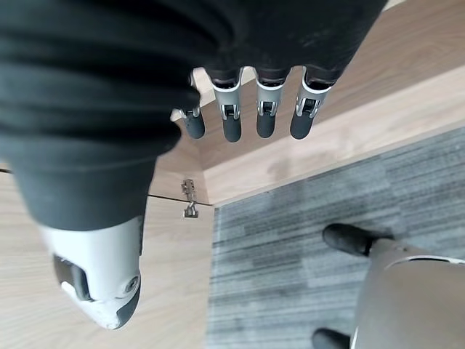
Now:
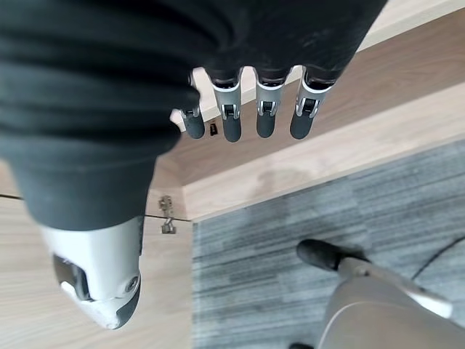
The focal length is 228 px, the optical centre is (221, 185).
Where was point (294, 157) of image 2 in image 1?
[321, 136]
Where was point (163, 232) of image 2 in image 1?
[186, 216]
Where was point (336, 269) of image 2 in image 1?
[367, 253]
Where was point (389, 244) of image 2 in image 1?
[425, 228]
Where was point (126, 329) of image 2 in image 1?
[152, 310]
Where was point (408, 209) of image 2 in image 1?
[448, 190]
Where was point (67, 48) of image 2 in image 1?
on the gripper
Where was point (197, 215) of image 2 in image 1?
[218, 200]
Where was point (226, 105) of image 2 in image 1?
on the gripper
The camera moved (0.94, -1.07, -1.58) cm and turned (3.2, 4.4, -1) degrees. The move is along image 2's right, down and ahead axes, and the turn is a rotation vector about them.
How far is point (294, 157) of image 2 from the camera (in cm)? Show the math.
Match in image 1: (321, 136)
Lens distortion: small
Without the rotation = (321, 136) rotated by (-3.2, -4.4, 1) degrees = (301, 152)
Parallax in x = 301 − 294 = 7 px, too small to triangulate
Depth by eye ≈ 60.2 cm
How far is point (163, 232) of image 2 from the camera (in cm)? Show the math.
Match in image 1: (186, 216)
Lens distortion: small
Without the rotation = (186, 216) rotated by (-3.2, -4.4, 1) degrees = (167, 229)
Parallax in x = 167 − 163 = 4 px, too small to triangulate
Depth by eye ≈ 57.3 cm
